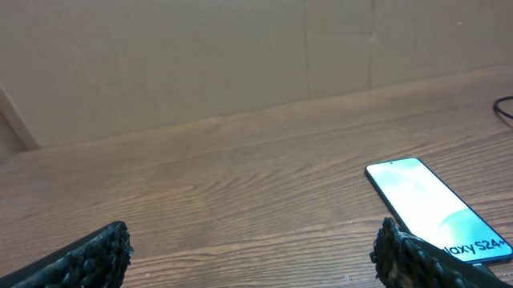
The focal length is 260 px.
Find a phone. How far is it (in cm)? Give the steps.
Location: (431, 212)
Opposite edges: (378, 163), (484, 262)
Apparent span = sqrt((484 - 378)^2 + (262 - 163)^2) = 145 px
Actual span ≈ 15.7 cm
Depth = focal length * actual span / apparent span = 260 * 15.7 / 145 = 28.2 cm
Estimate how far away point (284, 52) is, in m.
0.57
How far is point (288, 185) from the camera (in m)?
0.37
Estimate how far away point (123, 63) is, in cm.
55.4
